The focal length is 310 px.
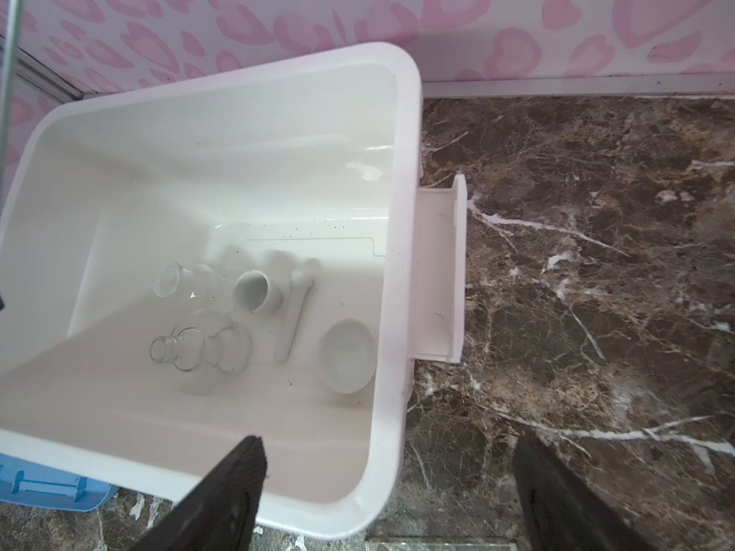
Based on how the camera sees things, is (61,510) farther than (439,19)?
Yes

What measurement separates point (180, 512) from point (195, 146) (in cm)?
27.8

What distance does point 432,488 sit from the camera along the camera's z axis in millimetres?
271

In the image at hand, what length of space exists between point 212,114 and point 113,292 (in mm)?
198

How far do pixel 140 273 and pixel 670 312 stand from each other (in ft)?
1.630

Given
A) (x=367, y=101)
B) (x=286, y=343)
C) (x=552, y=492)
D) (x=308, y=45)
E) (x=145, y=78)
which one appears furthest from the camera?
(x=145, y=78)

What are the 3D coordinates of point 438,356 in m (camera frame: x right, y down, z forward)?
(0.037, 0.038, 0.154)

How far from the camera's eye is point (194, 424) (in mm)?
229

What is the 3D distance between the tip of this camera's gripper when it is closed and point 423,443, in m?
0.215

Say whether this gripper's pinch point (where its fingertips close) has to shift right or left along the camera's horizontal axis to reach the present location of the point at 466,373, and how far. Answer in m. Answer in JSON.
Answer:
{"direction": "right", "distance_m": 0.088}

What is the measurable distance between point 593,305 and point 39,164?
47.9cm

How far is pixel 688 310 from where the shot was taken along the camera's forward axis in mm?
237

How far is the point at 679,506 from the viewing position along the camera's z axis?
0.214 meters

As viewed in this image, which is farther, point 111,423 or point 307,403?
point 307,403

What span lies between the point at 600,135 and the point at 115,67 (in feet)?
2.304

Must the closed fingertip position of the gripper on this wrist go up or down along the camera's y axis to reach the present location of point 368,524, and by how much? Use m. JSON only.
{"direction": "down", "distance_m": 0.043}

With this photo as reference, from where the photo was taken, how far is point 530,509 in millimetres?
81

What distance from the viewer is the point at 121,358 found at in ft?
1.029

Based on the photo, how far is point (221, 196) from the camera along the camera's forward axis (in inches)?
13.79

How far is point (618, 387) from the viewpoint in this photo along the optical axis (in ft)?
0.793

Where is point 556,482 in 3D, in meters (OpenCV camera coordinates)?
(0.044, 0.045, 0.069)

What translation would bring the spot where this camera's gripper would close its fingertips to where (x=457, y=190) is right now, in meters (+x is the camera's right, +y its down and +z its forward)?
(0.044, -0.093, 0.069)

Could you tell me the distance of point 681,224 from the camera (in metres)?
0.252

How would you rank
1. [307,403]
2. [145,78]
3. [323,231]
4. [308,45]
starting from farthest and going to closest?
1. [145,78]
2. [308,45]
3. [323,231]
4. [307,403]

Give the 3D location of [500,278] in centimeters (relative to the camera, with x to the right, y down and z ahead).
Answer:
(12.9, 0.3, 29.1)

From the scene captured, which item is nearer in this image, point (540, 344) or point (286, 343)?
point (540, 344)

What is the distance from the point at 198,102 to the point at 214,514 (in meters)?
0.241
